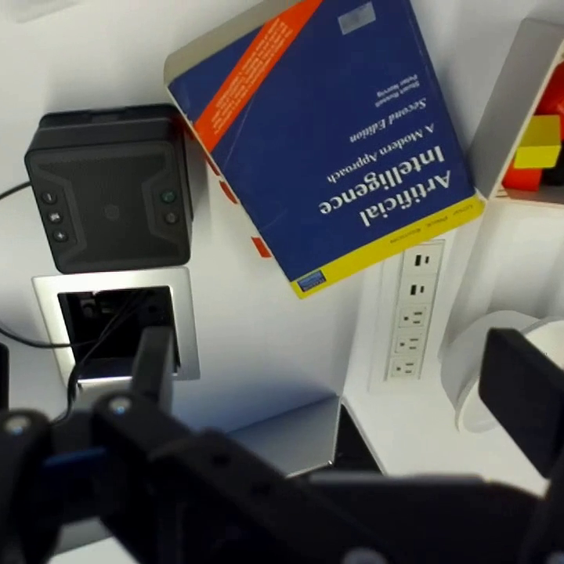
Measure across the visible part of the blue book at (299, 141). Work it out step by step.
Real size ≈ 18.4 cm
Edge pixels: (221, 178), (436, 79)
Apparent size = sqrt((436 - 221)^2 + (178 - 79)^2) = 237 px
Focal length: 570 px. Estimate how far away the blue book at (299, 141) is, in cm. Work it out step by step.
Depth = focal length * real size / apparent size = 570 * 18.4 / 237 = 44.3 cm
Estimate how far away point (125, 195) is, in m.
0.463
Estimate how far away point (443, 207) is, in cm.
51.0
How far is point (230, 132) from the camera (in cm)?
46.2
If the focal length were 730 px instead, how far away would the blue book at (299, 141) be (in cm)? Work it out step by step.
Depth = focal length * real size / apparent size = 730 * 18.4 / 237 = 56.7 cm
